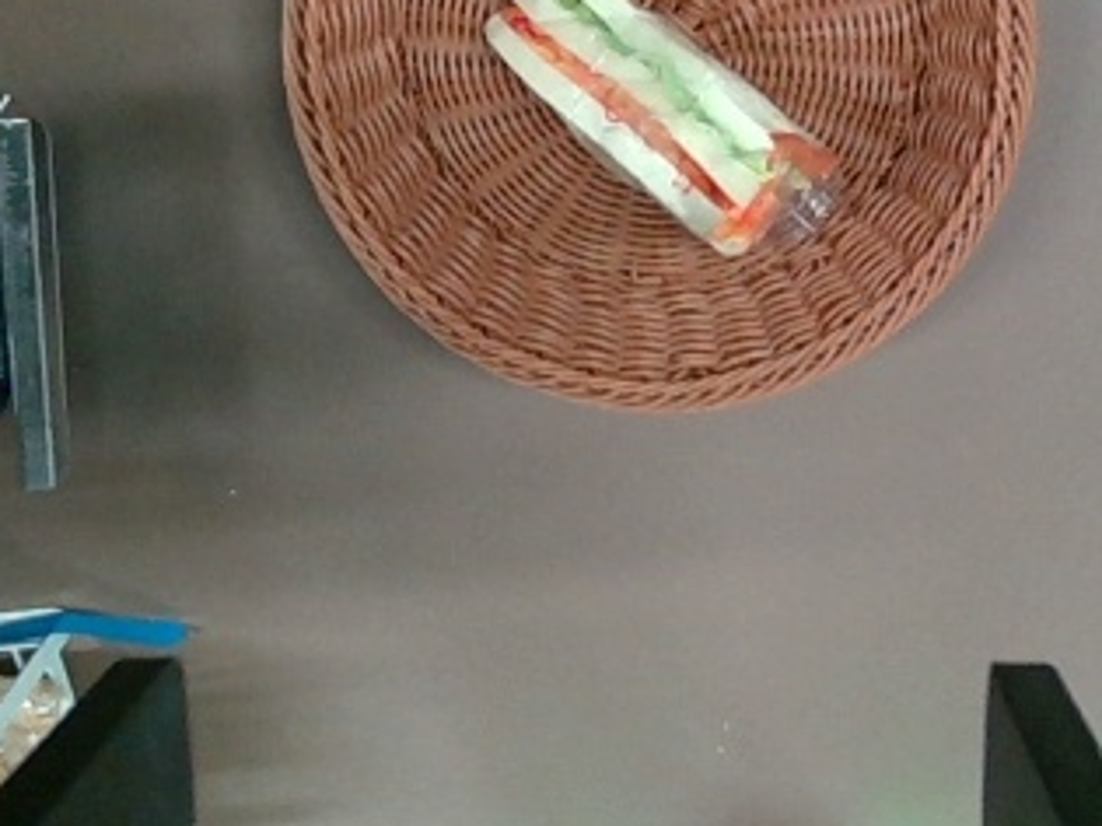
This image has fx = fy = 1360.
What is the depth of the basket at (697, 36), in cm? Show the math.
Physical span ≈ 29.0 cm
Opposite edges: (285, 36), (1033, 36)
Span in the image = 1033 − 285 = 748 px
Distance = focal length × physical span ÷ span in the image = 1360 × 29.0 ÷ 748 = 52.7 cm
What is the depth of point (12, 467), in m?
0.653
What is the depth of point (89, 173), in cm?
60.3
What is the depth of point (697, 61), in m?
0.497
